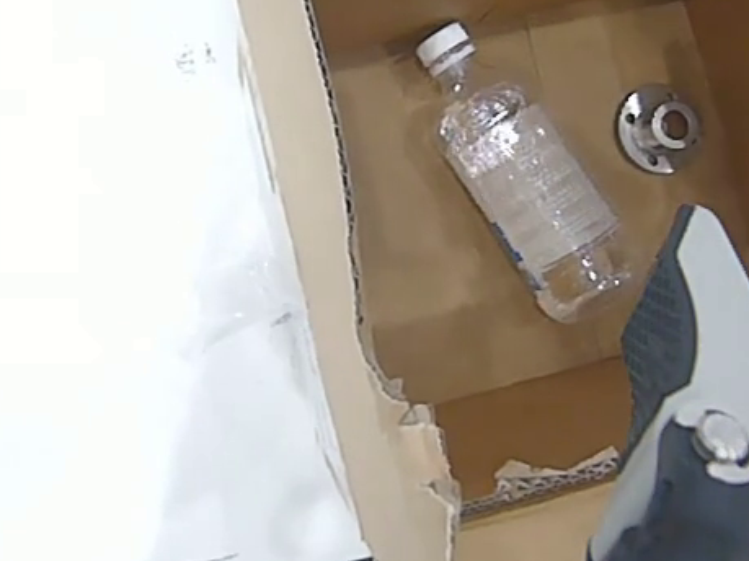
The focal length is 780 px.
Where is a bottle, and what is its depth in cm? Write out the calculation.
Position in the image: (505, 147)
Endpoints: (433, 33), (601, 299)
Apparent span = sqrt((601 - 433)**2 + (299 - 33)**2) = 315 px
Physical span ~ 18.1 cm
Distance = focal length * physical span / apparent span = 780 * 18.1 / 315 = 44.8 cm
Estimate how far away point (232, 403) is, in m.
0.467
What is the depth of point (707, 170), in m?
0.491
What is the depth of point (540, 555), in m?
0.301
